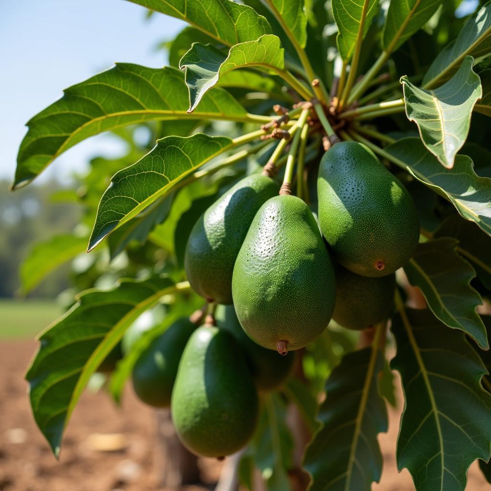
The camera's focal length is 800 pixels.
Q: Range to the large green leaf at 113,112?
A: Approx. 68.4 centimetres
Q: Which has the larger distance to the camera, the dark green fruit at 284,278 or the point at 369,366?
A: The point at 369,366
Q: How much distance separates the camera from the sunlit leaf at 444,111?
A: Approx. 54.8 centimetres
Q: Find the distance between the point at 249,31 and the camera.
A: Approx. 64.8 centimetres
Q: Depth to the point at 214,357, please.
A: Approx. 71.2 centimetres
Q: If I drew a straight line from the sunlit leaf at 444,111 to the point at 214,357, how long would it be?
A: Approx. 29.9 centimetres
Q: Tell me if the point at 177,329 is beyond 100 centimetres from the camera.
A: No
